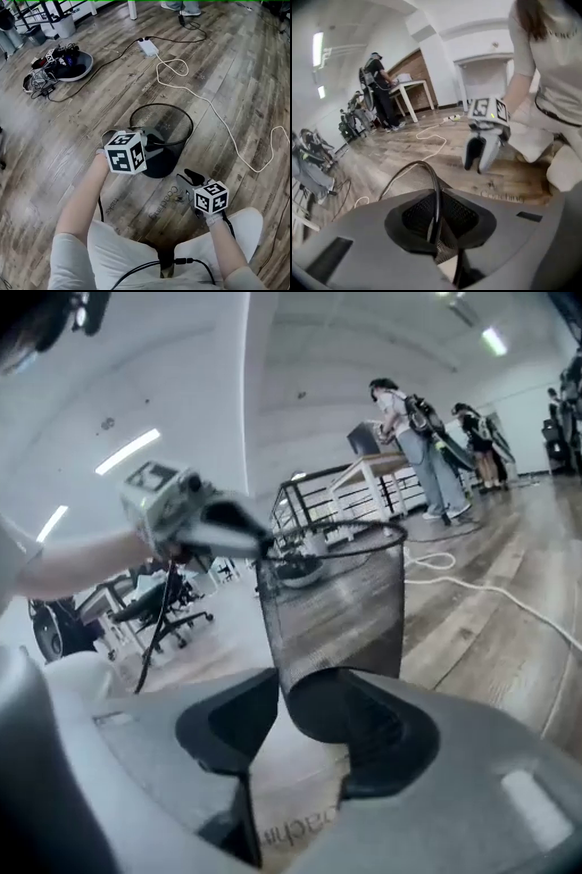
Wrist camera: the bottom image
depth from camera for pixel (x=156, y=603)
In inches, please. 43.9 inches
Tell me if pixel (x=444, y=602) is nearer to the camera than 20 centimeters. no
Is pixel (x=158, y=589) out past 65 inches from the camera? no
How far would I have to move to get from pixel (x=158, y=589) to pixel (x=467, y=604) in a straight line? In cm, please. 164.4 centimeters
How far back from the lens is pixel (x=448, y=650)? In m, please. 0.258 meters
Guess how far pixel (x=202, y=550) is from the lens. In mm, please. 186 millimeters
